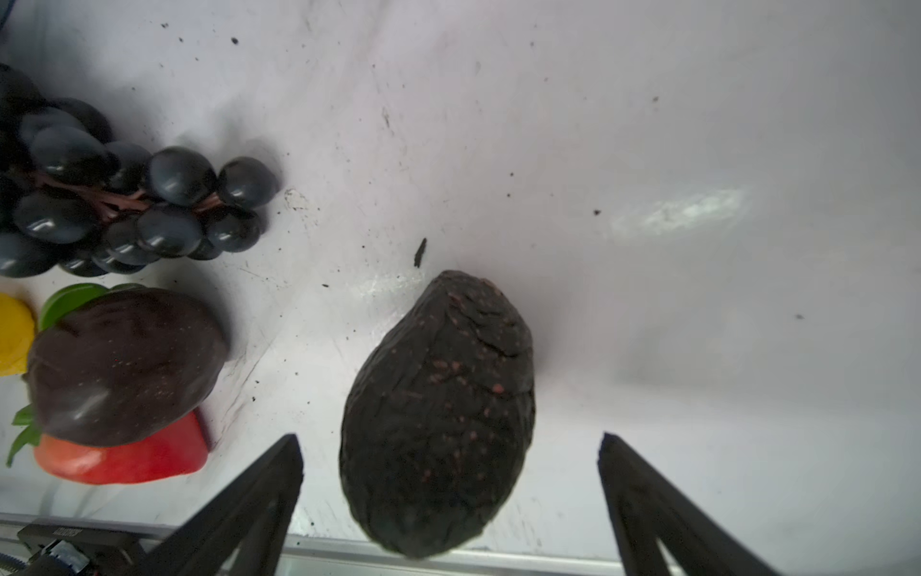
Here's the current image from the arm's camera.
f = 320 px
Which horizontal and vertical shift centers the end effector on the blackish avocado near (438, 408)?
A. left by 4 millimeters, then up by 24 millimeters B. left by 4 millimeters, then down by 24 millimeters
A. left by 4 millimeters, then up by 24 millimeters
